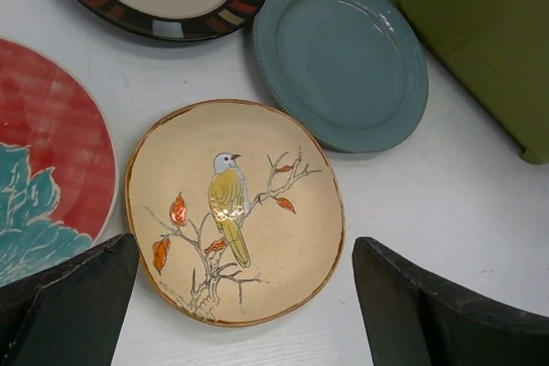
Input: Looking at the image, how far left or right of the fingertips is the red-teal floral plate @ (13, 156)? [inches]
Output: Left: 7 in
Input: How far in front of the end effector tip, along its axis, is the red-teal floral plate @ (13, 156)? [inches]
Output: 5 in
Input: Along the approach axis only, how far from the fingertips to the tan bird plate @ (235, 212)? [inches]
Output: 5 in
Input: Left or right of the claw is the tan bird plate @ (235, 212)?
Output: Left
